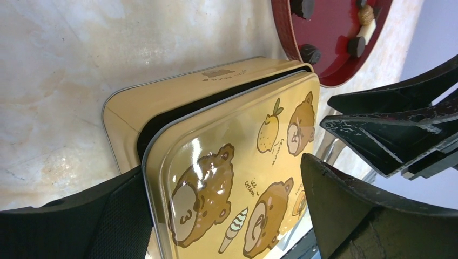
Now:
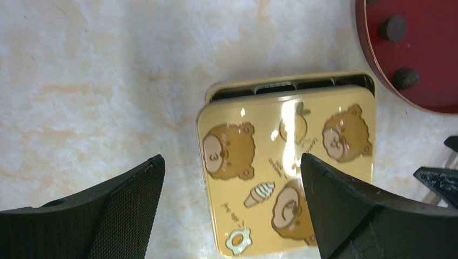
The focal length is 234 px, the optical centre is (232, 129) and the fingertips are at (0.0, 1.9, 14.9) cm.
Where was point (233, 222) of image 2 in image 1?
out of view
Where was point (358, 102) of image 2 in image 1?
[311, 89]
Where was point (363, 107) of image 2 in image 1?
[313, 93]
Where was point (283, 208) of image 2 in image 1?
[253, 229]
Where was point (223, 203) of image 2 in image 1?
out of view
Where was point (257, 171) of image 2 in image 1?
[234, 203]
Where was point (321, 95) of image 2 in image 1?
[288, 87]
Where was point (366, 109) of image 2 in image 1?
[315, 95]
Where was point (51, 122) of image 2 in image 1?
out of view
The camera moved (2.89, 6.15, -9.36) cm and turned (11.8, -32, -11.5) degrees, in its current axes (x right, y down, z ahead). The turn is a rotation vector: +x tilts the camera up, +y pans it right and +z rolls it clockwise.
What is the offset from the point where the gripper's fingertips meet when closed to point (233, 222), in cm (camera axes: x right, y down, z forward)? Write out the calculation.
In image 1: out of view, so can't triangulate
Estimated depth ≈ 25.3 cm
Right of the camera = (x - centre x) * depth / focal length = (233 - 232) * 25.3 / 234 = 0.1 cm
Down from the camera = (y - centre y) * depth / focal length = (222 - 129) * 25.3 / 234 = 10.1 cm
From the fingertips = (right, down, depth) - fingertips = (0.1, 10.1, 25.3) - (0.0, 1.9, 14.9) = (0.1, 8.2, 10.4) cm
Between the fingers? no
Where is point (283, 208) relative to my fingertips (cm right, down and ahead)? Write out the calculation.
In image 1: (253, 229)
Lens distortion: small
With the camera's turn undone = (253, 229) rotated by (-11.8, 32, 11.5) degrees = (386, 346)
Shift in y = 346 - 208 = 138 px
Pixels from centre = 346 - 129 = 217 px
Depth = (focal length * move down - pixels from centre * move ahead) / shift = (234 * 6.15 - 217 * (-9.36)) / 138 = (1439.1 - (-2031.12)) / 138 = 3470.22 / 138 = 25.1 cm
Right of the camera = (x - centre x) * depth / focal length = (283 - 232) * 25.1 / 234 = 5.5 cm
Down from the camera = (y - centre y) * depth / focal length = (208 - 129) * 25.1 / 234 = 8.5 cm
From the fingertips = (right, down, depth) - fingertips = (5.5, 8.5, 25.1) - (0.0, 1.9, 14.9) = (5.5, 6.6, 10.2) cm
Between the fingers? no
